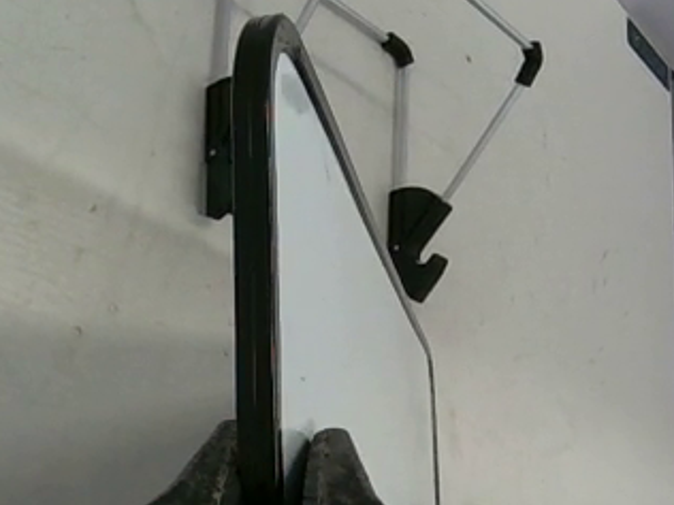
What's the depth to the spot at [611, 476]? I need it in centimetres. 68.7 cm
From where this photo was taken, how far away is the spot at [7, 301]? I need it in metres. 0.331 m
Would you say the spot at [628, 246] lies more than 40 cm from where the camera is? Yep
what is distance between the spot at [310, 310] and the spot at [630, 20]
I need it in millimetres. 880 mm
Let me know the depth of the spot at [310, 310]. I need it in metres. 0.140 m
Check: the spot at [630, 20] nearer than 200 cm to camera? Yep
